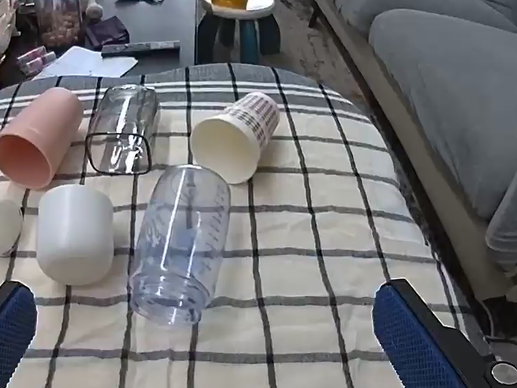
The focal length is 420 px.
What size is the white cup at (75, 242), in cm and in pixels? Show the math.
True span ≈ 8.4 cm
Edges: (75, 184), (75, 285)
Span in pixels = 285 − 184 = 101 px
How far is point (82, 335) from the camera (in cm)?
30.9
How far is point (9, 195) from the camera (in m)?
0.419
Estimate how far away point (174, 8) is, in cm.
101.5
